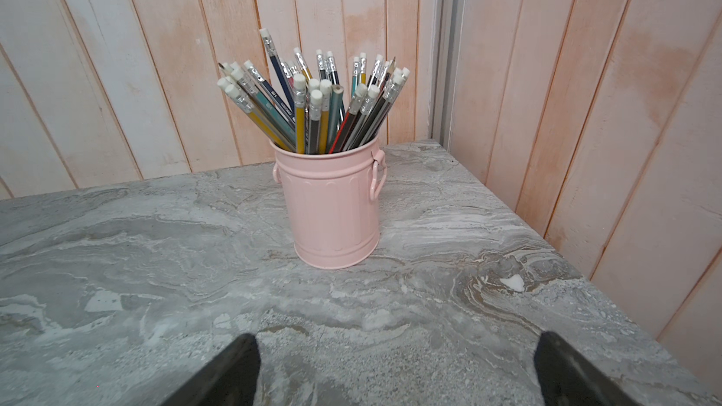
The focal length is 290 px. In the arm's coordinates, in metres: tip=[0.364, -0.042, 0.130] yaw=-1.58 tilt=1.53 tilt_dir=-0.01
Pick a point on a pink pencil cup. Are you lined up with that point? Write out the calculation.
Pink pencil cup: at (333, 207)
Going straight down, the gripper lands: below the picture
Gap right in the picture ≈ -0.058 m
Gap up in the picture ≈ 0.146 m
Picture right, in the arm's axes = (cos(yaw), sin(yaw)) = (cos(-1.58), sin(-1.58)) = (-0.009, -1.000)
Picture up, in the arm's axes = (-sin(yaw), cos(yaw)) = (1.000, -0.009)
Move = gap right × picture right + gap up × picture up = -0.058 × (-0.009, -1.000) + 0.146 × (1.000, -0.009) = (0.147, 0.057) m
New position = tip + move = (0.364, -0.042) + (0.147, 0.057) = (0.511, 0.015) m
Distance to move = √(0.147² + 0.057²) = 0.158 m
Lined up (within 0.02 m)? 0.158 ≥ 0.02, so no
